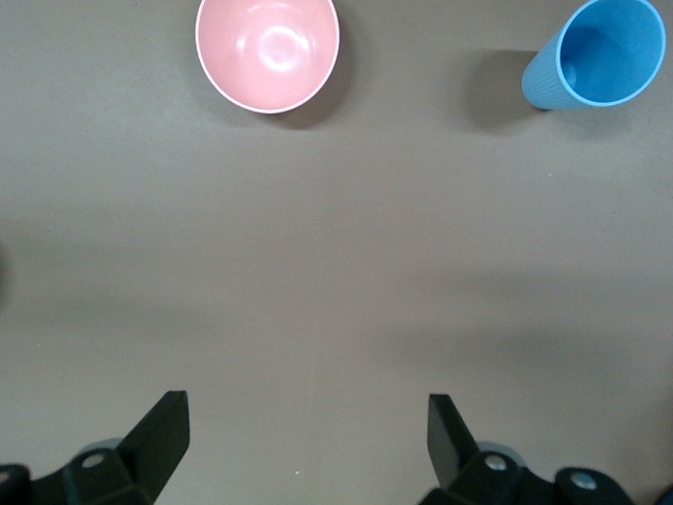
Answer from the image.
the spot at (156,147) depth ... 45.4 cm
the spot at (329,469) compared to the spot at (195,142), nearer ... the spot at (195,142)
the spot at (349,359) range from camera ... 49.1 cm
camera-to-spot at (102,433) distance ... 53.0 cm
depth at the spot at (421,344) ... 48.3 cm
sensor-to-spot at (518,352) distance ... 47.8 cm
